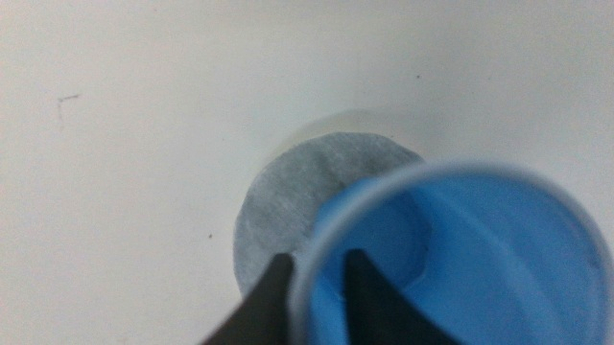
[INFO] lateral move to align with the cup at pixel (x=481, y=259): 2.6 inches right
